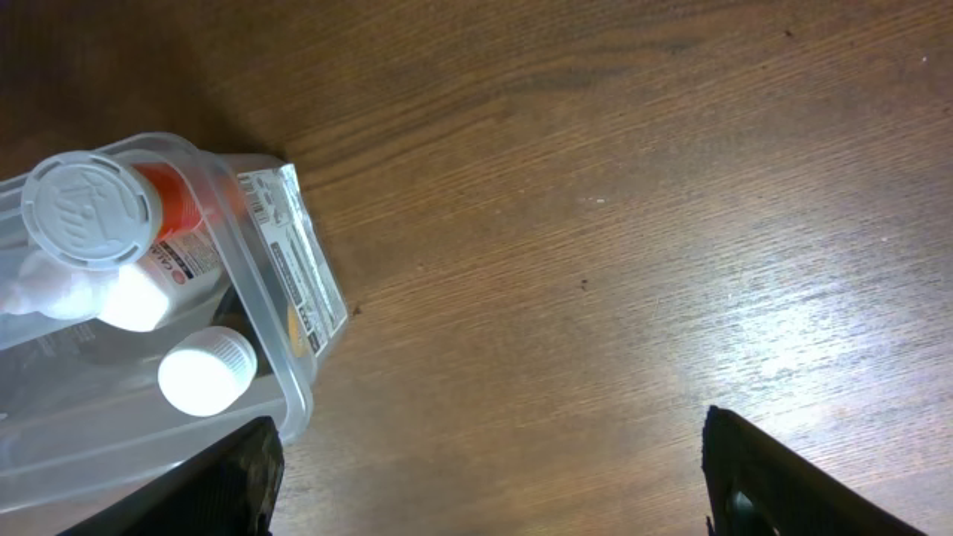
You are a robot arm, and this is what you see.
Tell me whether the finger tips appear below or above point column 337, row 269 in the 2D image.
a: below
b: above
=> a
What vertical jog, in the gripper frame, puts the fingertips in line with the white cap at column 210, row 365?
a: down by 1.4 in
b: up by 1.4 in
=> a
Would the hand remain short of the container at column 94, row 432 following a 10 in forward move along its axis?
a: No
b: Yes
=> a
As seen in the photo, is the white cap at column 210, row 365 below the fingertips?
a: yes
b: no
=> b
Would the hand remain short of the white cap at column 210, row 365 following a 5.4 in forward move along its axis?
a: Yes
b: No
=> b
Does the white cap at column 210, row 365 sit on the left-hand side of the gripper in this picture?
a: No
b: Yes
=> b
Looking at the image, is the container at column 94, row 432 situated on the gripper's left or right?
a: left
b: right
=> a
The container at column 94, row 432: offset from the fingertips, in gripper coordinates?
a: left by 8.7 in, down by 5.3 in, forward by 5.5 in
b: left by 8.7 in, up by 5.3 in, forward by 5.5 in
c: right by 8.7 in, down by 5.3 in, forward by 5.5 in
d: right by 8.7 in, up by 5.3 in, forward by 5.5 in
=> a
